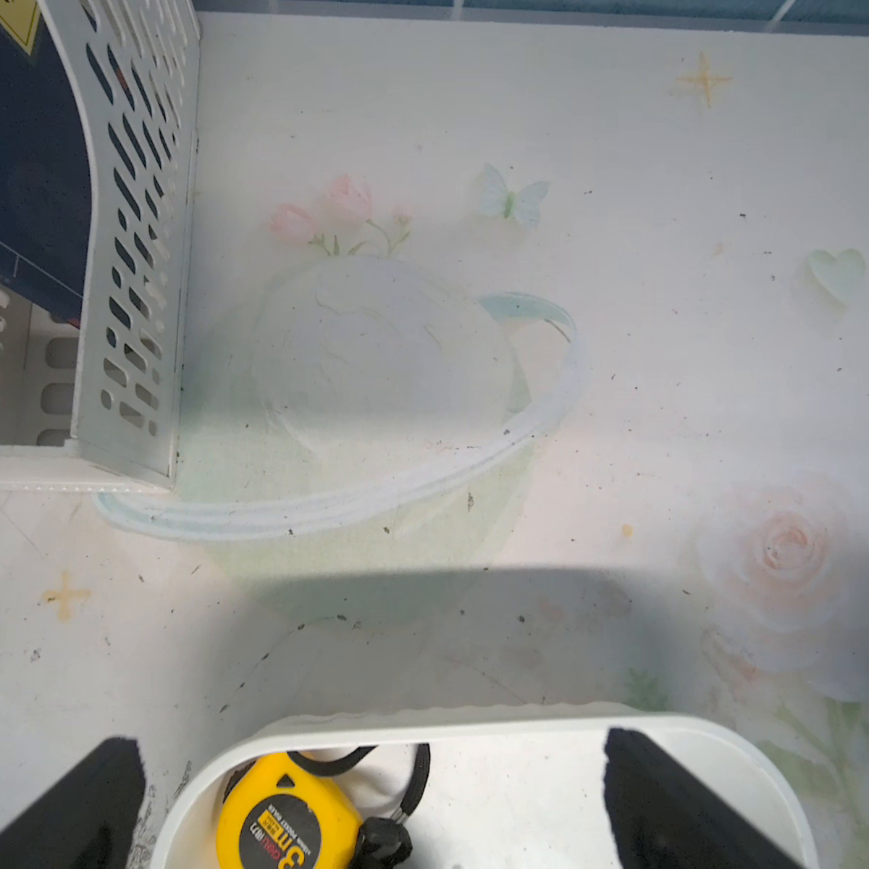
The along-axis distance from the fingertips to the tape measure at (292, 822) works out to 0.061 m.
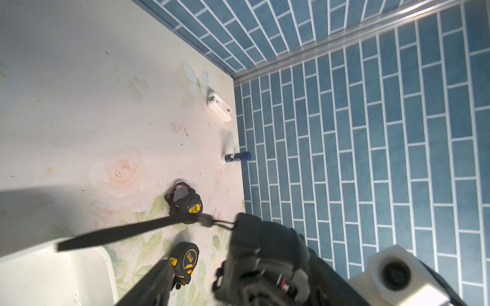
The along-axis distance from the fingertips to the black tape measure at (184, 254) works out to 0.175 m.
